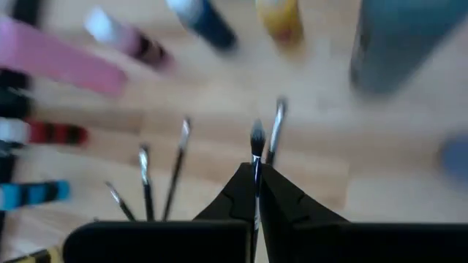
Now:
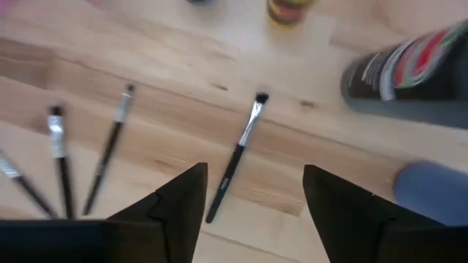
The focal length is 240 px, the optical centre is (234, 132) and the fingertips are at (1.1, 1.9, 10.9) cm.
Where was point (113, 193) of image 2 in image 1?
[181, 206]
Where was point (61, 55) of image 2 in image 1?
[148, 113]
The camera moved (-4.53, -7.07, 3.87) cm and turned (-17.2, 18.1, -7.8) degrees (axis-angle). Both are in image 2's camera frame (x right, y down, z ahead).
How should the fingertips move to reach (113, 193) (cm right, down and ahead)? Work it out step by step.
Match in image 1: (181, 206)
Lens distortion: small
Corrected for the turn = (181, 206) rotated by (17.2, -18.1, 7.8) degrees = (91, 122)
Parallax in y = 122 − 193 = -71 px
Pixels from centre = 122 − 132 = -10 px
Depth = (focal length × move down − pixels from centre × move ahead) ÷ parallax = (240 × (-7.07) − (-10) × 3.87) ÷ (-71) = (-1696.8 − (-38.7)) ÷ (-71) = -1658.1 ÷ (-71) = 23.4 cm
Right of the camera ≈ -11.9 cm
Down from the camera ≈ 6.1 cm
From the fingertips = (right, down, depth) − fingertips = (-11.9, 6.1, 23.4) − (1.1, 1.9, 10.9) = (-13.0, 4.2, 12.5) cm
If I closed now, would that point be between the fingertips? no
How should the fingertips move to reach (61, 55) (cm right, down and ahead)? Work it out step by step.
Match in image 1: (148, 113)
Lens distortion: small
Corrected for the turn = (148, 113) rotated by (17.2, -18.1, 7.8) degrees = (44, 2)
Parallax in y = 2 − 55 = -53 px
Pixels from centre = 2 − 132 = -130 px
Depth = (focal length × move down − pixels from centre × move ahead) ÷ parallax = (240 × (-7.07) − (-130) × 3.87) ÷ (-53) = (-1696.8 − (-503.1)) ÷ (-53) = -1193.7 ÷ (-53) = 22.5 cm
Right of the camera ≈ -16.5 cm
Down from the camera ≈ -7.4 cm
From the fingertips = (right, down, depth) − fingertips = (-16.5, -7.4, 22.5) − (1.1, 1.9, 10.9) = (-17.6, -9.3, 11.6) cm
If I closed now, would that point be between the fingertips? no
